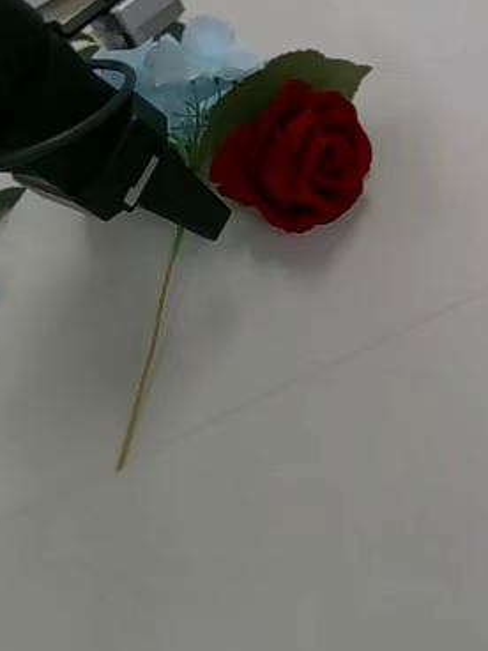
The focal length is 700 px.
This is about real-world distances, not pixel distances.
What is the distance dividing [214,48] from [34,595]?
1.086 feet

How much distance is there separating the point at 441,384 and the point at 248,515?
12.1 centimetres

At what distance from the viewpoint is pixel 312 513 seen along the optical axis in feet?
1.173

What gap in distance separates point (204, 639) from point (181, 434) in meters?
0.109

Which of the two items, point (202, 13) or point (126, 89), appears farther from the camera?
point (202, 13)

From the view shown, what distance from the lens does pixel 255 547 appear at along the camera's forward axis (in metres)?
0.361

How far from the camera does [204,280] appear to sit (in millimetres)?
453

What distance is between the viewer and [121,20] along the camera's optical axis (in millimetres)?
352

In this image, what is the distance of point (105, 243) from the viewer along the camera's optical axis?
0.504m

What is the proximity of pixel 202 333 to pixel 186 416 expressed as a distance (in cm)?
5.4

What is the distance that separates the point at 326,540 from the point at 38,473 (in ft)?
0.617

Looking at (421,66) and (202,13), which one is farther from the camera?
(202,13)

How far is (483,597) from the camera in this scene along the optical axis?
0.313 metres

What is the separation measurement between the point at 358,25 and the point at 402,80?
2.96 inches

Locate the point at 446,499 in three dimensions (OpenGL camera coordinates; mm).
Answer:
(96, -82, -336)

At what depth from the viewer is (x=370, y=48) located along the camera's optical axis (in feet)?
1.621

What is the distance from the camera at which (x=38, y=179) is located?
0.346 m

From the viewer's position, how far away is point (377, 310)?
1.300 feet

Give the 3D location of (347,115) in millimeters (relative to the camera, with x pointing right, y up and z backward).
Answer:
(61, 123, -403)

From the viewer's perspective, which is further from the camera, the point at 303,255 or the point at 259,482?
the point at 303,255

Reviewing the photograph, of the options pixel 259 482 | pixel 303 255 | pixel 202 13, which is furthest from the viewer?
pixel 202 13

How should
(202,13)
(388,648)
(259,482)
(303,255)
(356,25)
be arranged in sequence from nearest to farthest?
(388,648) < (259,482) < (303,255) < (356,25) < (202,13)

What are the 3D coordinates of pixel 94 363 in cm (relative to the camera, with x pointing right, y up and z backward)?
(-9.8, -2.5, -45.6)
